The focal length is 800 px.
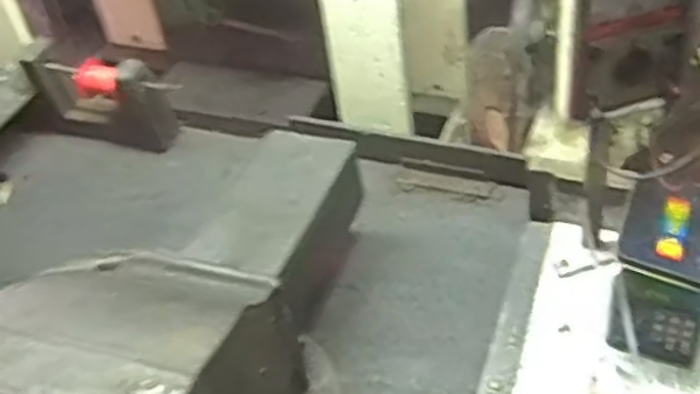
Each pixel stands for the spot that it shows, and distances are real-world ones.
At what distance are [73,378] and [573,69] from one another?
42.9 centimetres

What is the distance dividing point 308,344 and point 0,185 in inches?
20.22

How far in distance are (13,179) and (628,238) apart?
0.800 meters

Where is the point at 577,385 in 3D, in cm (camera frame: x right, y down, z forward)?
(22.3, 18.2, 77.8)

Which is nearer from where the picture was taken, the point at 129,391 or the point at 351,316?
the point at 129,391

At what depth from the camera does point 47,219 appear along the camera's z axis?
112.5 cm

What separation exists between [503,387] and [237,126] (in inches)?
30.31

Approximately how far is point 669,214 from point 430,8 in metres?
0.763

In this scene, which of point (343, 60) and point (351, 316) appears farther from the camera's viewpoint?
point (343, 60)

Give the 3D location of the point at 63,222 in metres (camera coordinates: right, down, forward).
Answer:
(-0.355, 0.025, 1.122)

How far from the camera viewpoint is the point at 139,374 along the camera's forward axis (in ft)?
1.912

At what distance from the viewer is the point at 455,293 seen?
946 millimetres

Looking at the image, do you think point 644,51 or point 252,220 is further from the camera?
point 252,220

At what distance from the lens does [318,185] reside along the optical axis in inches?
33.57

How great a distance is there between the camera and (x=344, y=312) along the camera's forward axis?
931 mm

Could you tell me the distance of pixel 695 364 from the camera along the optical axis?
0.767 metres

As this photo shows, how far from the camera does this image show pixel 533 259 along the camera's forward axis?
89.5 centimetres

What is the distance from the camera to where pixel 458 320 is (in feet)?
2.950

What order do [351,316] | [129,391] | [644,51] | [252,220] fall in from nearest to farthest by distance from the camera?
[129,391] → [644,51] → [252,220] → [351,316]

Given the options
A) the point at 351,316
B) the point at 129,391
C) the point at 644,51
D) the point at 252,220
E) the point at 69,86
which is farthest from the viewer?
the point at 69,86

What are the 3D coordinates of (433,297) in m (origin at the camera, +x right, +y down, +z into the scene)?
(0.102, 0.116, 0.955)

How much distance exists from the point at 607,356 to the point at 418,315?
0.218 m

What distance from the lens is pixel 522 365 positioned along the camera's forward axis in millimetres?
809
